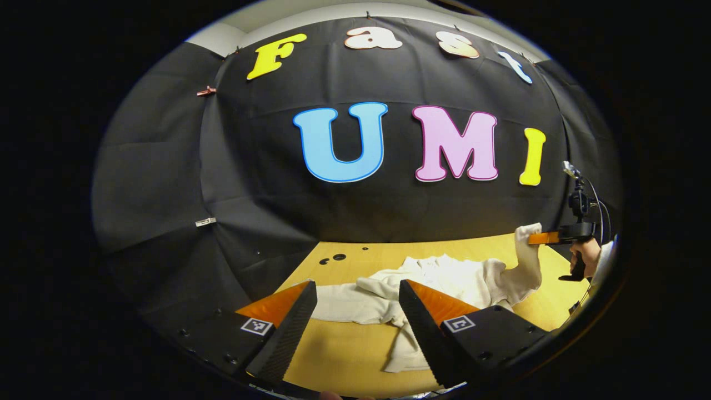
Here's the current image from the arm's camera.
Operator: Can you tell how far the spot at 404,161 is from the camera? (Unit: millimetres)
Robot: Roughly 582 mm.
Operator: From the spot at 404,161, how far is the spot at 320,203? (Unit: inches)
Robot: Roughly 14.6 in.
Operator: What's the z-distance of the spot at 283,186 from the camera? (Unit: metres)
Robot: Roughly 0.684 m.
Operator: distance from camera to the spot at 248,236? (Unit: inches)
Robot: Roughly 26.8 in.
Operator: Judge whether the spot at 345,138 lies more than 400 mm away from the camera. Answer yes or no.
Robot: Yes.
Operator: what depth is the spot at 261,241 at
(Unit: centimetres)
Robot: Roughly 71.8 cm.
